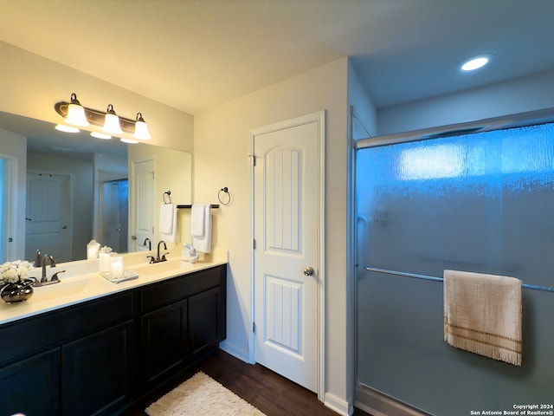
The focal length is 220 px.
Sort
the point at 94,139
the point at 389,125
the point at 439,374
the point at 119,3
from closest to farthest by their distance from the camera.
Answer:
the point at 119,3 < the point at 439,374 < the point at 94,139 < the point at 389,125

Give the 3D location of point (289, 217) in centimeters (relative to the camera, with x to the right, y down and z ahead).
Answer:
(10, 8, 180)

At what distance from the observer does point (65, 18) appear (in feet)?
3.92

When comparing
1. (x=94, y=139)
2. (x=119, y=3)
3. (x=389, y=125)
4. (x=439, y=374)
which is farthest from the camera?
(x=389, y=125)

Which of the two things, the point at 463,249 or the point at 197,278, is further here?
the point at 197,278

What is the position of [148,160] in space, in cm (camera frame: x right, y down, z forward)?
(-127, -47, 215)

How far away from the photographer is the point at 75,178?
5.86 feet

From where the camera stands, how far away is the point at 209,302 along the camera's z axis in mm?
2049

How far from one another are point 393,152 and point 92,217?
245 cm

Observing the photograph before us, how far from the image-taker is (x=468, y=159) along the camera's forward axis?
1.26 metres

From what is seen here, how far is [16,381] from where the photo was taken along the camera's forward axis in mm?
1098

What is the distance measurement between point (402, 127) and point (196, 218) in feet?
7.72

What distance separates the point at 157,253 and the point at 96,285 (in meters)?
0.67

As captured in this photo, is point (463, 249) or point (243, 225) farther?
point (243, 225)

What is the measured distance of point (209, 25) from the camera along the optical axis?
4.08 feet

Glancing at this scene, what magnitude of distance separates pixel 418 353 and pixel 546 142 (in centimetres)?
139

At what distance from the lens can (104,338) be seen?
1.39 metres

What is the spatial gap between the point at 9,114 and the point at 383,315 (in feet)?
9.37

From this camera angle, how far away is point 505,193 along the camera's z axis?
1173mm

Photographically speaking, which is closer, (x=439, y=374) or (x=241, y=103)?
(x=439, y=374)

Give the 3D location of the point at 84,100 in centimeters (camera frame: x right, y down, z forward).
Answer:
(-151, -85, 171)

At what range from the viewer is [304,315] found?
1.72 m

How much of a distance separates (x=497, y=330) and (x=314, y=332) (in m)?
1.07
